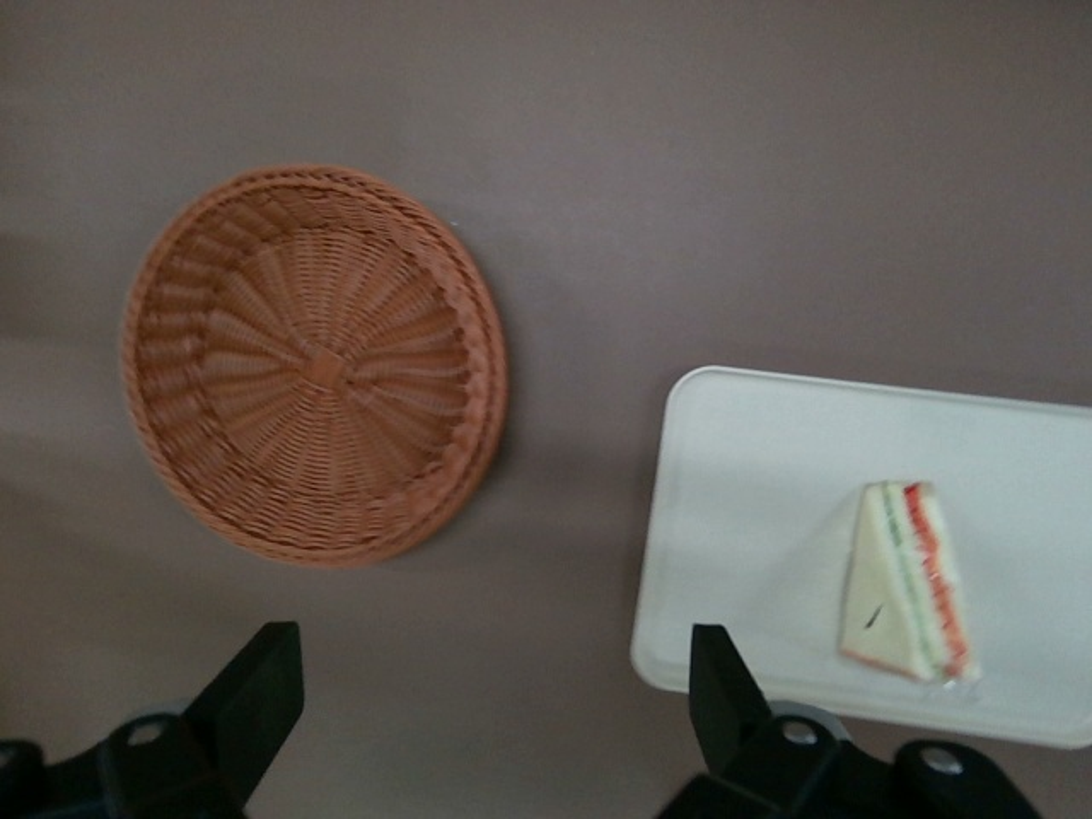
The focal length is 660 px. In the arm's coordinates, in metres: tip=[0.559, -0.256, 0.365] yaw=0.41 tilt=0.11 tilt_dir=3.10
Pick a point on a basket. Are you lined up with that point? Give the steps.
Basket: at (313, 365)
Going straight down, the gripper lands at: (577, 430)
Gap right in the picture ≈ -0.207 m
Gap up in the picture ≈ 0.052 m
Picture right, in the arm's axes = (cos(yaw), sin(yaw)) = (cos(0.41), sin(0.41)) = (0.917, 0.399)
Picture up, in the arm's axes = (-sin(yaw), cos(yaw)) = (-0.399, 0.917)
Move = gap right * picture right + gap up * picture up = -0.207 * (0.917, 0.399) + 0.052 * (-0.399, 0.917) = (-0.211, -0.035) m
Target = tip + move = (0.559, -0.256) + (-0.211, -0.035) = (0.348, -0.291) m
Distance to move = sqrt((-0.211)^2 + (-0.035)^2) = 0.214 m
Lined up (within 0.02 m)? 0.214 >= 0.02, so no
